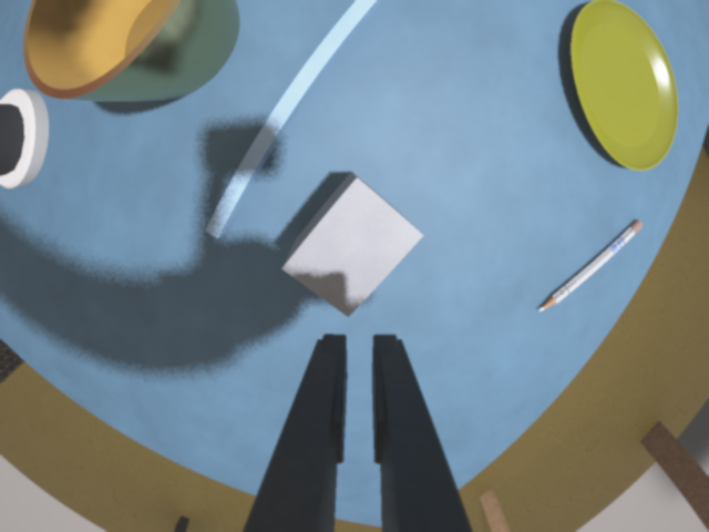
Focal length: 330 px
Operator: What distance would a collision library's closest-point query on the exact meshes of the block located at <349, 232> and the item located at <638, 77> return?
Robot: 6.3 inches.
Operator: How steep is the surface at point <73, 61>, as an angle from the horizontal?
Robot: 86 degrees.
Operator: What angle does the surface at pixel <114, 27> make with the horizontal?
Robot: 82 degrees.
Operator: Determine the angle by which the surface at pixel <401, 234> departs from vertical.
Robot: 90 degrees.
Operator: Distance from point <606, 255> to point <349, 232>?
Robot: 9.2 inches.
